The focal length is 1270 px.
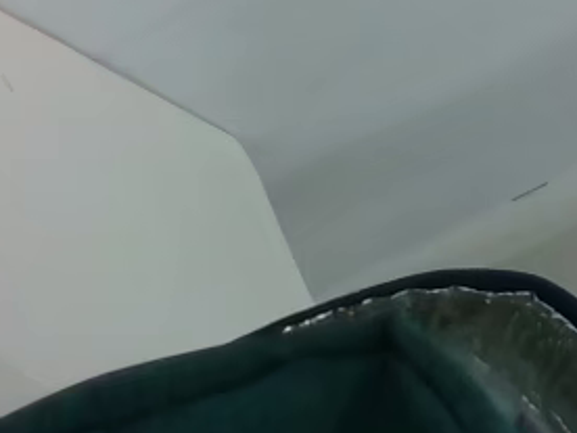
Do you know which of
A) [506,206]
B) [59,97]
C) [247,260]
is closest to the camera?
[59,97]

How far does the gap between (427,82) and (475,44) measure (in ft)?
0.168

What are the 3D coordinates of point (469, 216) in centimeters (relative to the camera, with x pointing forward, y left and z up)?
(131.4, -18.7, 0.0)

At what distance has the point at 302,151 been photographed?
3.063 feet

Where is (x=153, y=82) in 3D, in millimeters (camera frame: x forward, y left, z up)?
(731, 76, 75)

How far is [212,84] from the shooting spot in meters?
0.765

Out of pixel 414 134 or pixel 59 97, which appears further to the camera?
pixel 414 134

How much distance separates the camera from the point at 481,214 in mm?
1324

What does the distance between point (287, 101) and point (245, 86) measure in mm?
55

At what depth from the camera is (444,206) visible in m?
1.238

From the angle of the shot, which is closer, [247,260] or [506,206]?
[247,260]

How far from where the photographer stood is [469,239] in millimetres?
1426

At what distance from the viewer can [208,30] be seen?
69.1 cm

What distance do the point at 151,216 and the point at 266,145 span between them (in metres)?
0.251

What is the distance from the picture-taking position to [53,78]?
2.037 ft

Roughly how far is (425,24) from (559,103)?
297 millimetres

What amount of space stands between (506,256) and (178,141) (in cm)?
91.7

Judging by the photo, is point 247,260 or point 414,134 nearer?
point 247,260

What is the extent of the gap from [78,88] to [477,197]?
26.57 inches

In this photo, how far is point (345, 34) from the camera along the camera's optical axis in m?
0.763

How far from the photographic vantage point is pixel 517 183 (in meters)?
1.255

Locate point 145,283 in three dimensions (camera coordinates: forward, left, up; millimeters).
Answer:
(612, 68, -32)

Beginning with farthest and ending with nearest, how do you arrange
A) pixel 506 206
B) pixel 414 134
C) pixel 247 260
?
pixel 506 206 > pixel 414 134 > pixel 247 260
